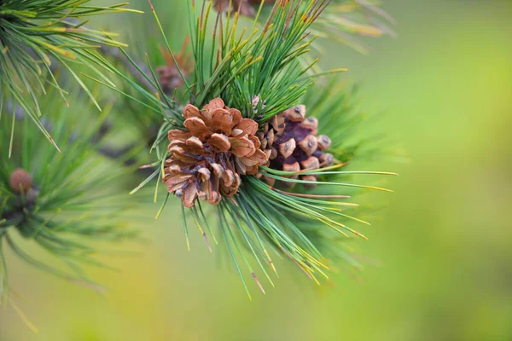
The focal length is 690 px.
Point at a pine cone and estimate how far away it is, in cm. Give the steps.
Pixel: (212, 153)
Endpoints: (177, 195), (241, 113)
Apparent size = √((241 - 177)² + (195 - 113)²) = 104 px
Actual size ≈ 4.4 cm
Depth = focal length × actual size / apparent size = 690 × 4.4 / 104 = 29.2 cm
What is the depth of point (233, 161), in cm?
30.7
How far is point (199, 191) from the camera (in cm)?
29.2
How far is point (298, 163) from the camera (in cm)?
32.2
